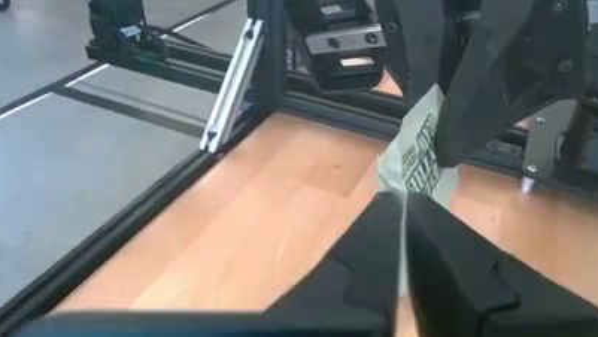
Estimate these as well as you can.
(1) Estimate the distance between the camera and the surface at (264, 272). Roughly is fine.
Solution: Roughly 0.4 m.
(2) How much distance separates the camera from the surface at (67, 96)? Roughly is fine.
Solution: It's roughly 2.3 m from the lens.
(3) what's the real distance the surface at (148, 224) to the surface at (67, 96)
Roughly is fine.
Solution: It comes to 2.1 m.
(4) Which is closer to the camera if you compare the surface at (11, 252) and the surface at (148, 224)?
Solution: Looks like the surface at (148, 224).
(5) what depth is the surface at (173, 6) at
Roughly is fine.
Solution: Somewhere near 3.2 m.
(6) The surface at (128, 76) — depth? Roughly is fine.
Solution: Estimated at 2.5 m.
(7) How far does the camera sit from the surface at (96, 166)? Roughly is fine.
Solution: Roughly 1.9 m.
